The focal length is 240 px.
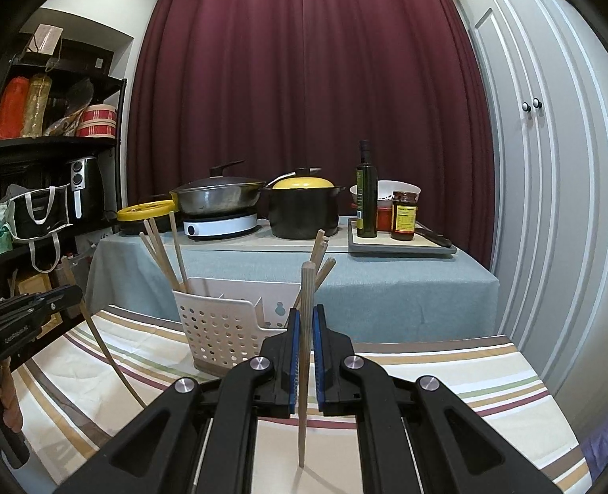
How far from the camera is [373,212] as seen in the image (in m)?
0.636

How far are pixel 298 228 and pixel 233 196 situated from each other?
214mm

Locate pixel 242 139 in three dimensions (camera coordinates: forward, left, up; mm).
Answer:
(1038, 287, 504)

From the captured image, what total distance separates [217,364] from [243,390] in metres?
0.323

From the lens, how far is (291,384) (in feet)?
0.238

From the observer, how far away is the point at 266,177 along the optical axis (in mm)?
1065

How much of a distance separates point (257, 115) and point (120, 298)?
931 millimetres

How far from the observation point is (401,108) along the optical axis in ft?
2.767

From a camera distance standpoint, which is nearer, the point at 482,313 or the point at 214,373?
the point at 214,373

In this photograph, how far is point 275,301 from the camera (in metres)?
0.348

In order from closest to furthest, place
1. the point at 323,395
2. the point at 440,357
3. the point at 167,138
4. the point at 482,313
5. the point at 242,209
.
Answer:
the point at 323,395, the point at 440,357, the point at 482,313, the point at 242,209, the point at 167,138

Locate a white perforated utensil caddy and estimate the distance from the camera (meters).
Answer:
(219, 329), 0.308 meters

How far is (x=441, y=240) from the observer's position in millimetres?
583

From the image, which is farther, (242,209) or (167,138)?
(167,138)

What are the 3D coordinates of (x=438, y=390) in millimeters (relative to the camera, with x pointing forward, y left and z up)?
(59, -43, -46)

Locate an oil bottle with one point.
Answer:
(366, 194)

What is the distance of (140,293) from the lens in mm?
645

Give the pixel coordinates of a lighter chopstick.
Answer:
(305, 365)

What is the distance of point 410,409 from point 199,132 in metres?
1.255

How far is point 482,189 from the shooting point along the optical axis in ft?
2.367
